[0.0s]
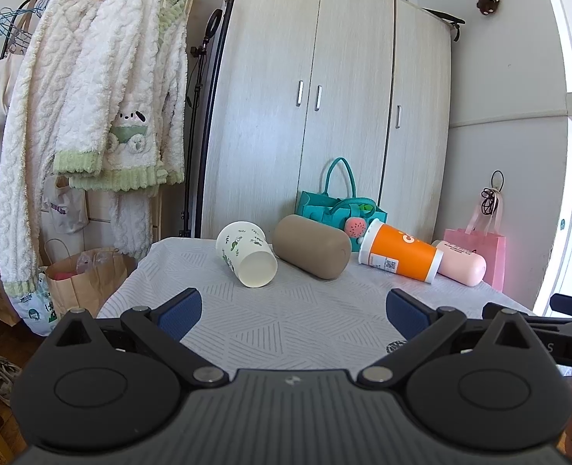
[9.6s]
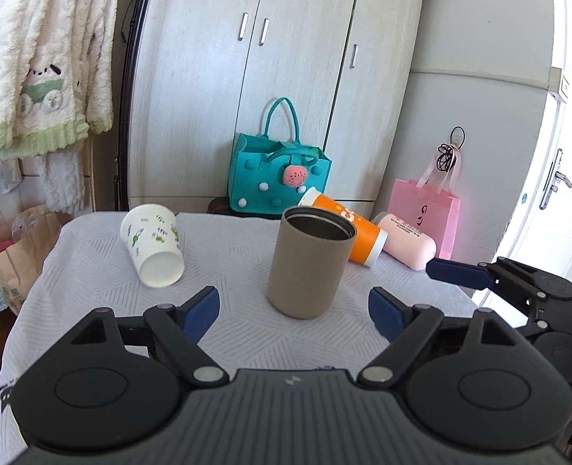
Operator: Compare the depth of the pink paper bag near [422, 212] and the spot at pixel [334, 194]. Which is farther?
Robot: The spot at pixel [334, 194].
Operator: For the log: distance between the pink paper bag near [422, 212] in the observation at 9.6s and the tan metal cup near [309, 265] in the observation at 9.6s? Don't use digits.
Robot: Eighty-three centimetres.
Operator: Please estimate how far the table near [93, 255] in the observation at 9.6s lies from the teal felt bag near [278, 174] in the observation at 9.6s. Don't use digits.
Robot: Fifty-eight centimetres.
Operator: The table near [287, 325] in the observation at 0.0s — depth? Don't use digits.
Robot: Twenty-eight centimetres.
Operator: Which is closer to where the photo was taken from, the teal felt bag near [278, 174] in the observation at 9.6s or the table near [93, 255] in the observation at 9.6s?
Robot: The table.
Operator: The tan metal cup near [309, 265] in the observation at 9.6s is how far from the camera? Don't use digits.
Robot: Twenty-six centimetres.
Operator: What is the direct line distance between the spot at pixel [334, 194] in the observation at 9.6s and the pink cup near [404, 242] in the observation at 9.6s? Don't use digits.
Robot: Seventy-six centimetres.
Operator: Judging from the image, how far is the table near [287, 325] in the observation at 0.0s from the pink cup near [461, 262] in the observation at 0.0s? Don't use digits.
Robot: Thirty-five centimetres.
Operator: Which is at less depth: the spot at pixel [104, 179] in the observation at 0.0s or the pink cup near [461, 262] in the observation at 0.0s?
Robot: The pink cup near [461, 262] in the observation at 0.0s.
